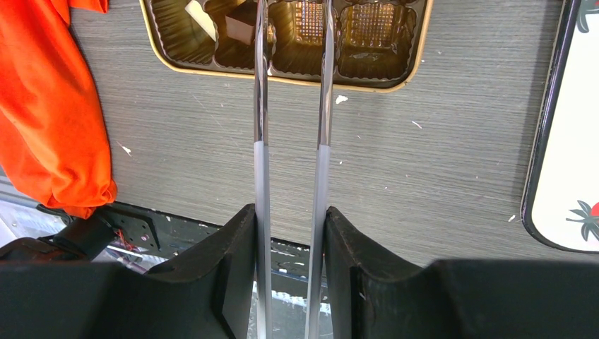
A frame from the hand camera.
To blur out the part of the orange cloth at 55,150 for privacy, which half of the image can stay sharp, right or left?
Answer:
right
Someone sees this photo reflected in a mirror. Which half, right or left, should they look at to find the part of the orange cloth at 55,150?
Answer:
right
